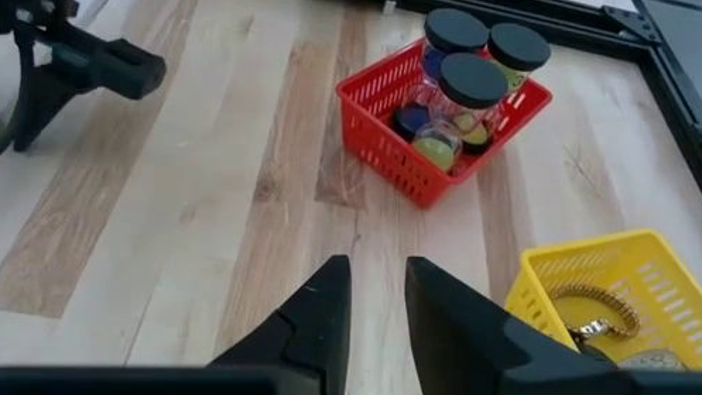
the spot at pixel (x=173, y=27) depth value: 16.5 inches
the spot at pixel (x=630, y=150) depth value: 18.0 inches
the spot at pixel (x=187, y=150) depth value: 13.4 inches
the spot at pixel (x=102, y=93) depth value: 14.0 inches
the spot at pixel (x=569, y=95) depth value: 19.3 inches
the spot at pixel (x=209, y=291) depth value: 11.0 inches
